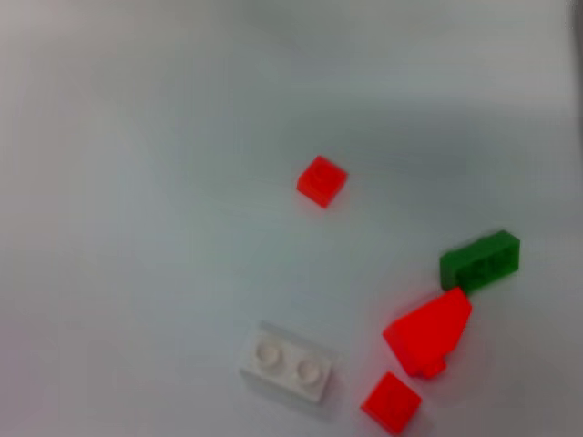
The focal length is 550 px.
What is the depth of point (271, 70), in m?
0.263
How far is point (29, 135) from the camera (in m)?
0.238
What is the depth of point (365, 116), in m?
0.257
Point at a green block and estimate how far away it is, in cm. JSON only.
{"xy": [480, 259], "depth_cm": 21.7}
